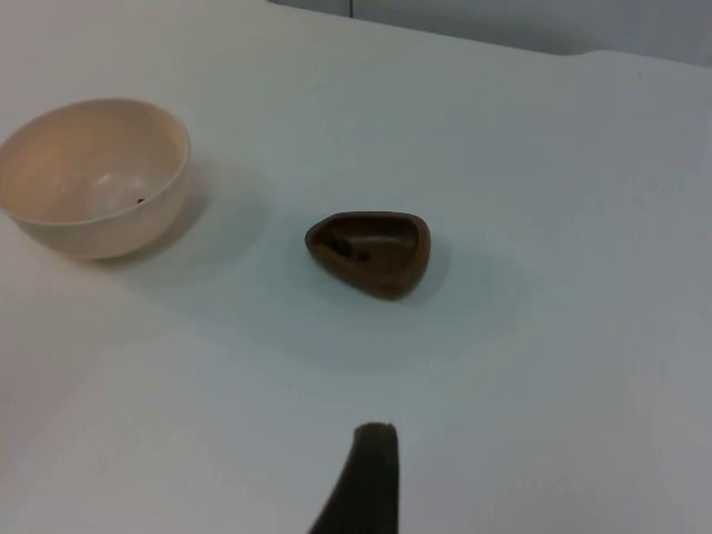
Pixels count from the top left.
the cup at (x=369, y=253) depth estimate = 51.7 cm
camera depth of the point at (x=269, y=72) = 69.4 cm
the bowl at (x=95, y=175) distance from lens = 56.8 cm
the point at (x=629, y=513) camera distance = 38.8 cm
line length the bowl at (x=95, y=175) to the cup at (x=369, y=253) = 24.2 cm
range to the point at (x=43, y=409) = 44.2 cm
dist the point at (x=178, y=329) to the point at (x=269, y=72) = 32.9 cm
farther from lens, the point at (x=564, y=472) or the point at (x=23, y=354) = The point at (x=23, y=354)
